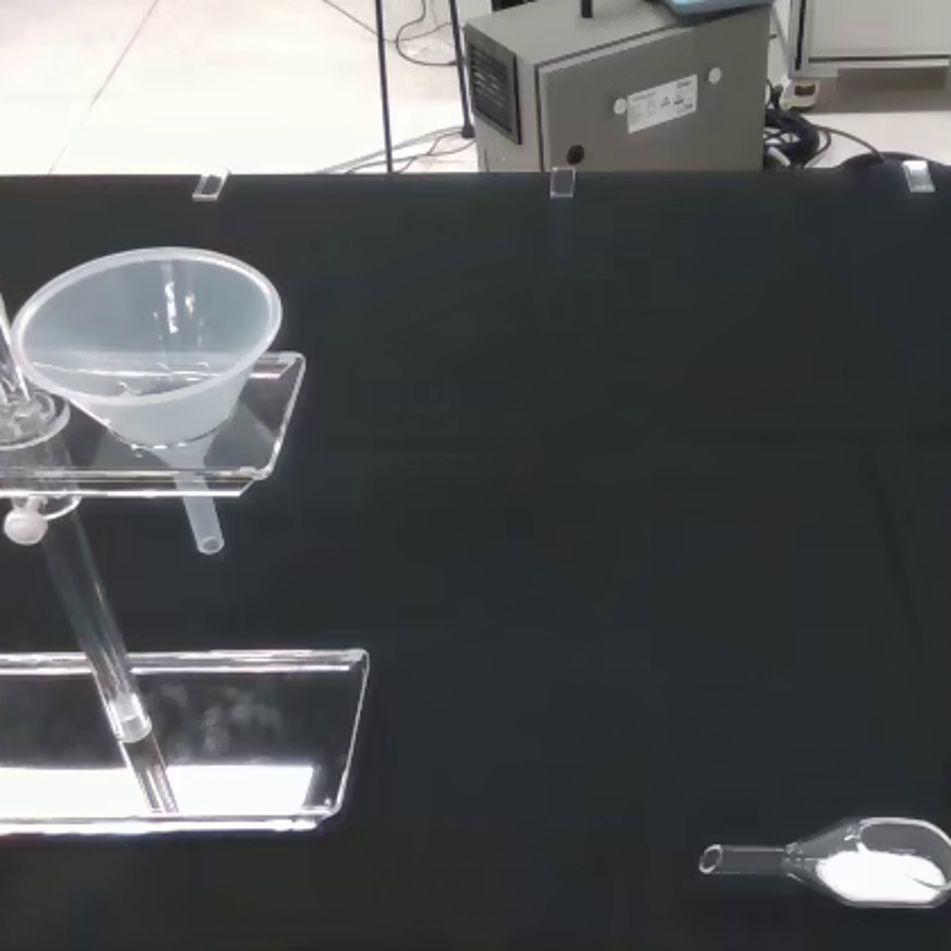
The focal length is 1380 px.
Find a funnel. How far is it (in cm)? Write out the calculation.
Pixel: (148, 347)
Opposite edges: (63, 275), (241, 388)
Size in the image = √((241 - 63)² + (388 - 275)²) = 211 px
Actual size ≈ 8.0 cm
Depth = focal length × actual size / size in the image = 1380 × 8.0 / 211 = 52.3 cm
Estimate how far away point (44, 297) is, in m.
0.50
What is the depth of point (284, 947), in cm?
55.7
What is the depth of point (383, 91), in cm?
249.6
